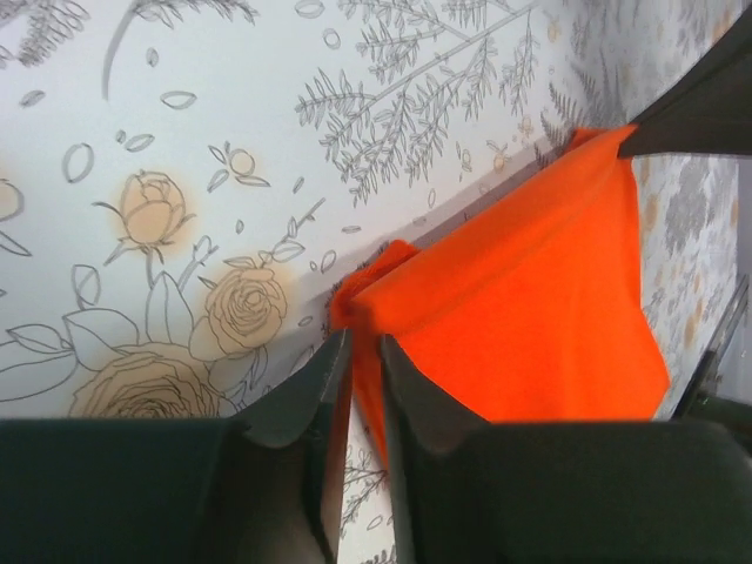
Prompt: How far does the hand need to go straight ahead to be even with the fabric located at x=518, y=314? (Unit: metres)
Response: Something like 0.051 m.

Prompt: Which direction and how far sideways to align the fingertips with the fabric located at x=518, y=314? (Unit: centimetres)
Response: Close to 7.5 cm to the right.

